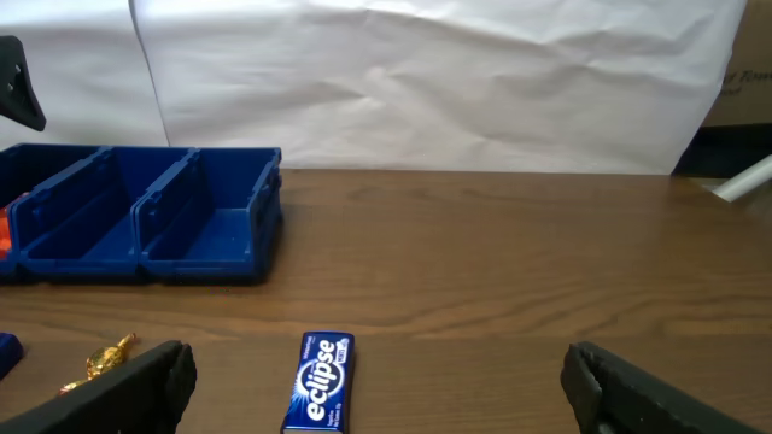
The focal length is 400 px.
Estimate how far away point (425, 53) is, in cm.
53.7
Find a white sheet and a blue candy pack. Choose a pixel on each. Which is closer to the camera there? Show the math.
White sheet: pixel (480, 84), depth ≈ 56.3 cm
Blue candy pack: pixel (317, 414), depth ≈ 24.1 cm
Depths: 24.1 < 56.3
Answer: blue candy pack
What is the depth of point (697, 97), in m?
0.586
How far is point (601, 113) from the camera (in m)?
0.593
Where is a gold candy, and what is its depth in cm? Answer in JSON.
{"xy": [109, 357], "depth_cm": 28.5}
